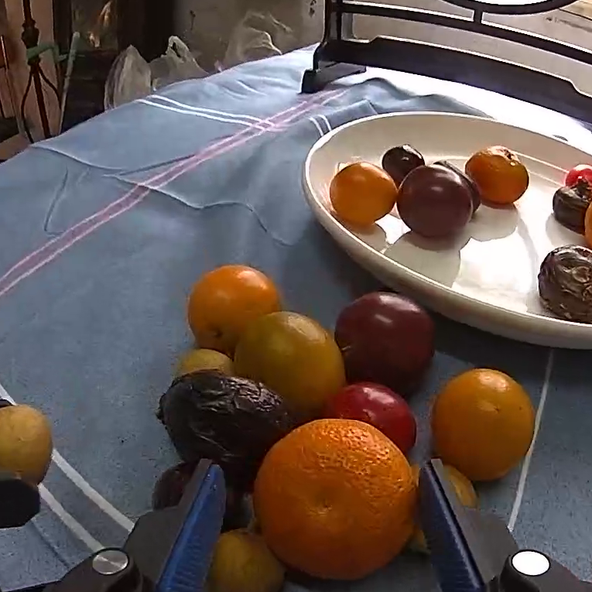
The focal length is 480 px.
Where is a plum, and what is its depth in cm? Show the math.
Position in the image: (386, 340)
Endpoints: (334, 328), (433, 355)
Apparent span = sqrt((433 - 334)**2 + (355 - 328)**2) = 103 px
Physical span ~ 3.8 cm
Distance from the camera = focal length * physical span / apparent span = 480 * 3.8 / 103 = 17.7 cm
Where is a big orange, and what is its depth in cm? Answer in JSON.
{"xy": [336, 498], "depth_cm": 11.1}
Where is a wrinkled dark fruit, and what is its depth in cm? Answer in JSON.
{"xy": [224, 417], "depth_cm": 13.4}
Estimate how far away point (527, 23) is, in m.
0.89
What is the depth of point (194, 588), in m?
0.09
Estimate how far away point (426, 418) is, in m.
0.18
